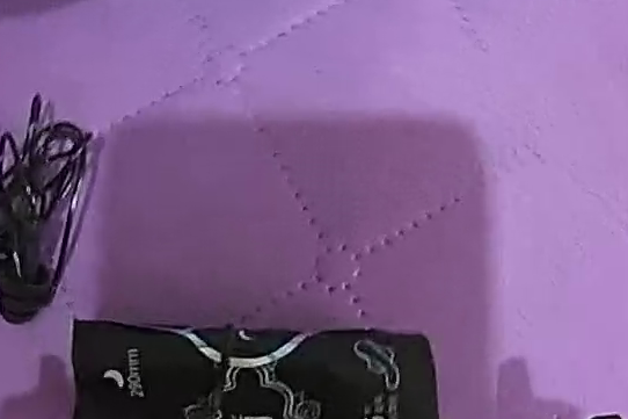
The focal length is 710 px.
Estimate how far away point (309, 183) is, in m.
0.16
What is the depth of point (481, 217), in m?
0.16
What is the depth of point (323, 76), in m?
0.17
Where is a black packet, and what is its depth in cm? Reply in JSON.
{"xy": [280, 409], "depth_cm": 13.5}
